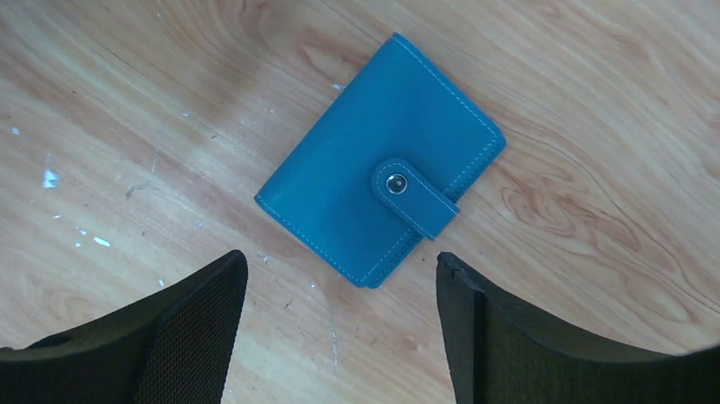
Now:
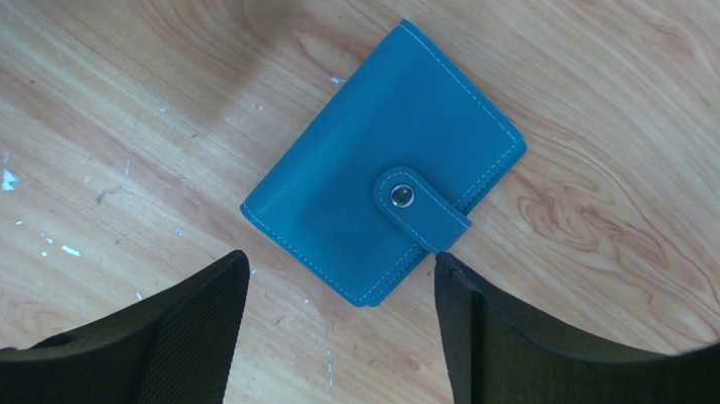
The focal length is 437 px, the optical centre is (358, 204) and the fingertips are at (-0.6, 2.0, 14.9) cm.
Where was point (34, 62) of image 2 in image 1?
[77, 75]
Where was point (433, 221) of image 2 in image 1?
[425, 207]
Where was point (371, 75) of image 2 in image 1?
[368, 81]
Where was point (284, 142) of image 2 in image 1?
[291, 141]
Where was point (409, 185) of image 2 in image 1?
[403, 174]
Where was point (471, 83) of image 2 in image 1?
[455, 86]
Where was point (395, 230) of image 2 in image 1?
[391, 215]
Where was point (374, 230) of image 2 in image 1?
[372, 216]
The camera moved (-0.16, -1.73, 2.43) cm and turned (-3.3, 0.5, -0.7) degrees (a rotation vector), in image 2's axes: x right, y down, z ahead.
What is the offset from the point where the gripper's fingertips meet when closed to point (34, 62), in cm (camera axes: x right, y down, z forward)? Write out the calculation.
Same point in image 1: (77, 75)
Lens distortion: small
Corrected for the turn = (77, 75) rotated by (3.3, -0.5, 0.7) degrees = (68, 43)
Shift in x = 68 − 34 = 34 px
Pixels from centre = 68 − 358 = -290 px
Depth = (focal length × move right − pixels from centre × move ahead) ÷ shift = (437 × (-0.16) − (-290) × 2.43) ÷ 34 = (-69.92 − (-704.7)) ÷ 34 = 634.78 ÷ 34 = 18.7 cm
Right of the camera ≈ -14.0 cm
Down from the camera ≈ -6.2 cm
Offset = (right, down, depth) − fingertips = (-14.0, -6.2, 18.7) − (-0.6, 2.0, 14.9) = (-13.4, -8.2, 3.8) cm
Is that point where the fingertips would close? no
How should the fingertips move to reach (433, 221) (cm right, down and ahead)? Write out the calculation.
Same point in image 1: (425, 207)
Lens distortion: small
Corrected for the turn = (425, 207) rotated by (3.3, -0.5, 0.7) degrees = (421, 183)
Shift in y = 183 − 221 = -38 px
Pixels from centre = 183 − 204 = -21 px
Depth = (focal length × move down − pixels from centre × move ahead) ÷ shift = (437 × (-1.73) − (-21) × 2.43) ÷ (-38) = (-756.01 − (-51.03)) ÷ (-38) = -704.98 ÷ (-38) = 18.6 cm
Right of the camera = (x − centre x) × depth ÷ focal length = (433 − 358) × 18.6 ÷ 437 = 3.2 cm
Down from the camera = (y − centre y) × depth ÷ focal length = (221 − 204) × 18.6 ÷ 437 = 0.7 cm
Offset = (right, down, depth) − fingertips = (3.2, 0.7, 18.6) − (-0.6, 2.0, 14.9) = (3.8, -1.3, 3.7) cm
Is that point where the fingertips would close? no
